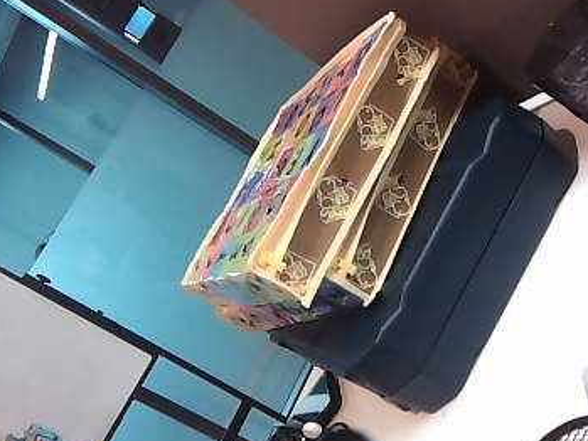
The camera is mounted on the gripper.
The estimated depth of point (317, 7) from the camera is 0.8 m.
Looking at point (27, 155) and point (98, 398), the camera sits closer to point (98, 398).
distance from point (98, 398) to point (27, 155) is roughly 1.4 m
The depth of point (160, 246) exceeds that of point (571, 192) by 2.6 m.
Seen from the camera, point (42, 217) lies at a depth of 3.4 m.
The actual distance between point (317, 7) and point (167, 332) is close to 2.5 m.
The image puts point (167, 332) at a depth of 3.2 m.
